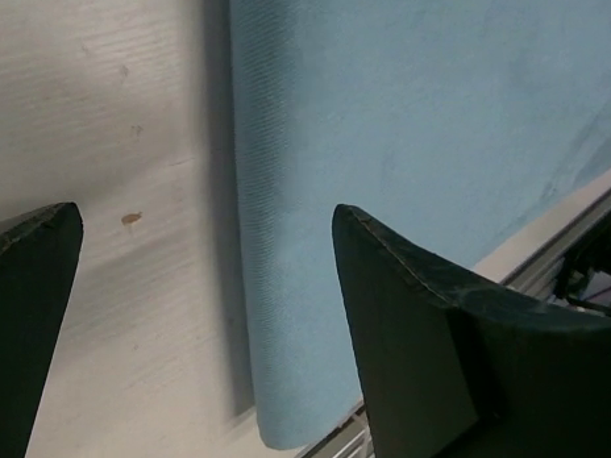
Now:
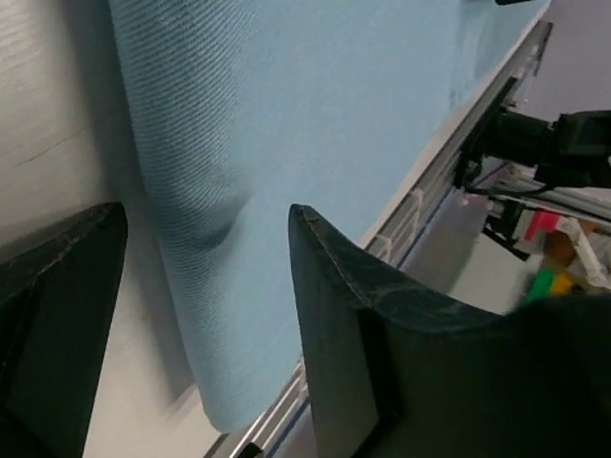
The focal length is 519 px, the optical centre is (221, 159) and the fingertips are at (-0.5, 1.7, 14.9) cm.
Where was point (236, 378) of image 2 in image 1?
[295, 391]
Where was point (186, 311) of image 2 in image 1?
[254, 322]
